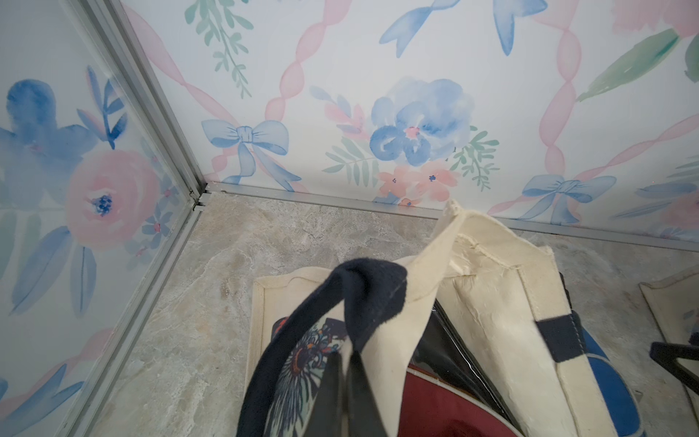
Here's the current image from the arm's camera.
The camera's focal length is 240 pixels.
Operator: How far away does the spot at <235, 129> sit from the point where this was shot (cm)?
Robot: It's roughly 39.5 cm from the lens.
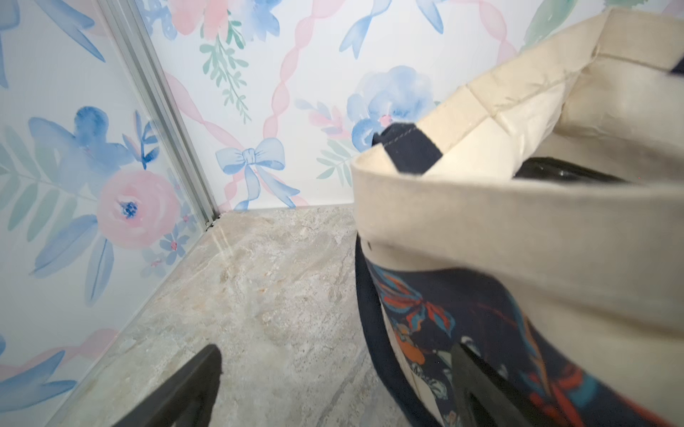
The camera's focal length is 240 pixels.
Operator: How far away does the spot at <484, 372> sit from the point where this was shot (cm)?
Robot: It's roughly 7.5 cm from the lens.
